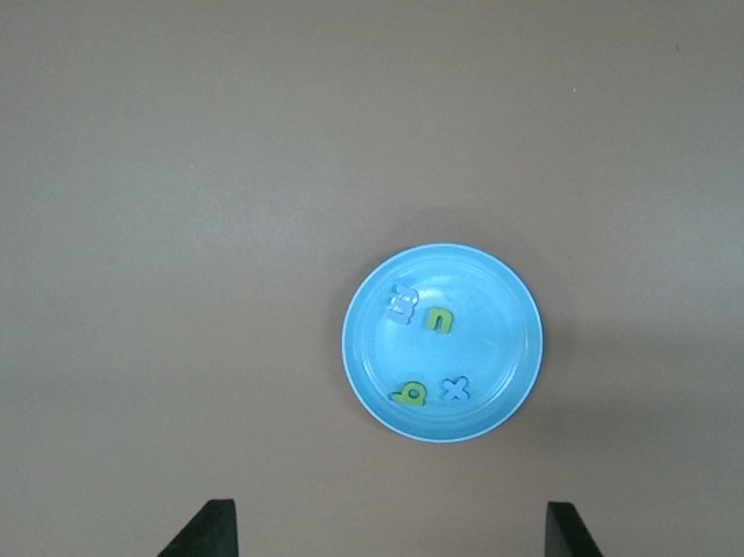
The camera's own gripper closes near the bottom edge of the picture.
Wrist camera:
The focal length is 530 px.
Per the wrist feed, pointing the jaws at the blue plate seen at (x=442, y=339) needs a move up.
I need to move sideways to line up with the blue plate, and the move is 28 mm right.
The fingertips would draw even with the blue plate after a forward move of 384 mm.
